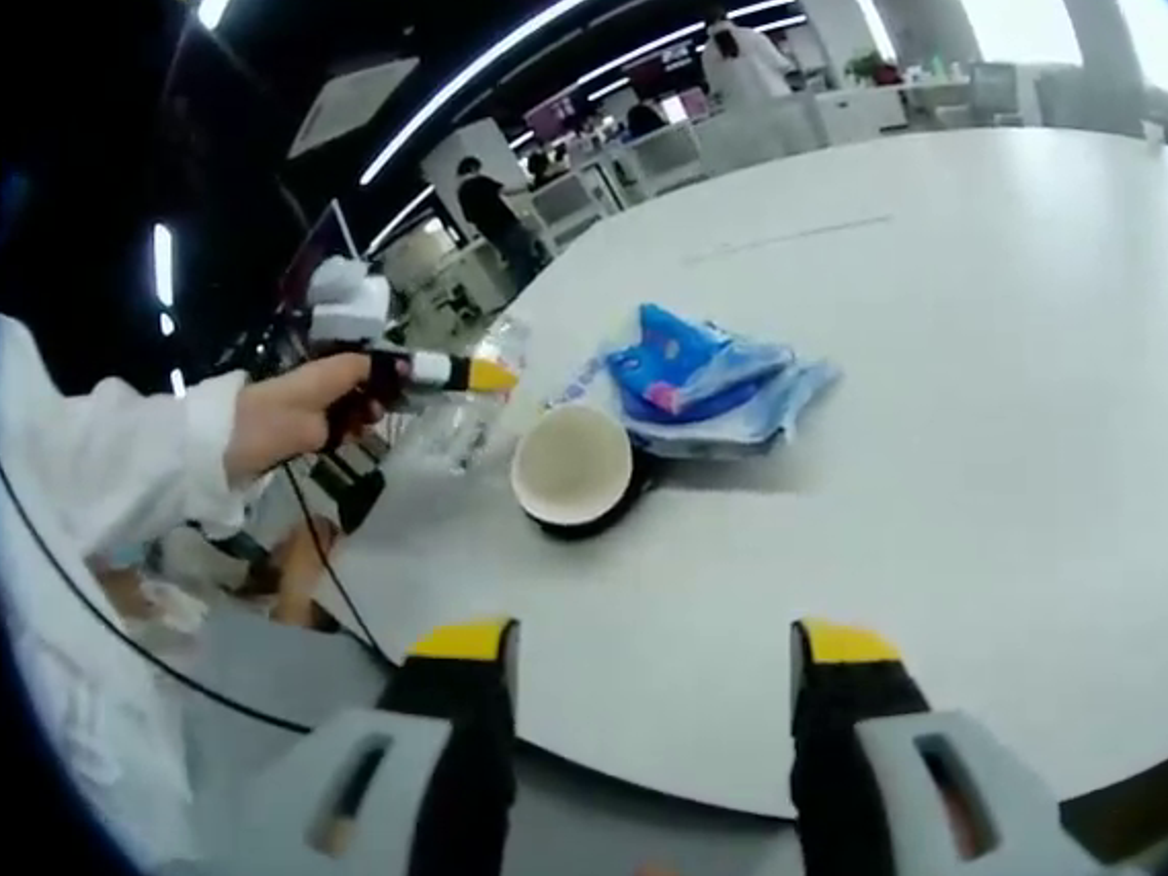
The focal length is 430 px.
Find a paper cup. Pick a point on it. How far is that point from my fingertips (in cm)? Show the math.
Where the fingertips would meet: pixel (683, 610), depth ≈ 12.8 cm
Paper cup: pixel (571, 466), depth ≈ 27.1 cm
Forward = object depth − fingertip depth = 27.1 − 12.8 = 14.3 cm
Right of the fingertips ≈ -6.0 cm
Down from the fingertips ≈ -3.5 cm
Distance = √(forward² + right² + down²) = √(14.3² + (-6.0)² + (-3.5)²) = 15.9 cm
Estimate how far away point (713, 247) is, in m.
0.582
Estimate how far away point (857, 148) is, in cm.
74.3
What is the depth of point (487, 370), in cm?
32.4
